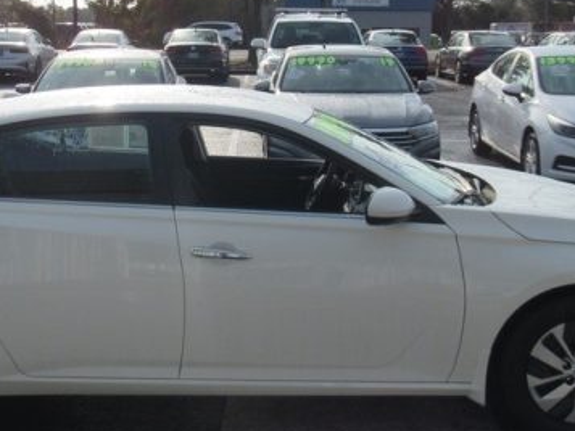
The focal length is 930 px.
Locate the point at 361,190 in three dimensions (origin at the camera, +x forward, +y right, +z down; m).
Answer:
(4.20, 0.33, -0.12)

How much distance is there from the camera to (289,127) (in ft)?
13.6

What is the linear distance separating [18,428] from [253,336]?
4.00 feet

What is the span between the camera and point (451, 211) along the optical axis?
13.3ft

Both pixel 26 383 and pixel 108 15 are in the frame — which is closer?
pixel 26 383

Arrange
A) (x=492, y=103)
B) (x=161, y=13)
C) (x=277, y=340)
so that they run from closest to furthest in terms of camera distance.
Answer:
(x=277, y=340) < (x=492, y=103) < (x=161, y=13)

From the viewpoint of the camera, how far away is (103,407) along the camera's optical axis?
4.53 m

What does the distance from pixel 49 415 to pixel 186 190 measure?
1.31 meters

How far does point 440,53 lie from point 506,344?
26436 mm

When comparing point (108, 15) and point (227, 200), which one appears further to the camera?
point (108, 15)

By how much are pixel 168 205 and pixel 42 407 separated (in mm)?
1285

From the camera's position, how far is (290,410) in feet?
14.8

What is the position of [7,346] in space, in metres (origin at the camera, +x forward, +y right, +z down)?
(3.96, -1.19, 0.56)

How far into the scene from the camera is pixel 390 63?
11.4m

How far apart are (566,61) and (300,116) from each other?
23.9 ft

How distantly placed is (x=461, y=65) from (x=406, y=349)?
23308 mm

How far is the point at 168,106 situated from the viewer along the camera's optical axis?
4127 mm

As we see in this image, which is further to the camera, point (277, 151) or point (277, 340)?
point (277, 151)

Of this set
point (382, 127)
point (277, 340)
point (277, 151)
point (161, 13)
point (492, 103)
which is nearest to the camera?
point (277, 340)

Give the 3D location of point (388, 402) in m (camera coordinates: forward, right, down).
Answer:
(4.66, 0.49, 0.91)

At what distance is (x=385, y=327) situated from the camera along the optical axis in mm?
3979

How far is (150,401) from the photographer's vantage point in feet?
15.2

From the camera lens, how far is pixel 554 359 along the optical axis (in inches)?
161
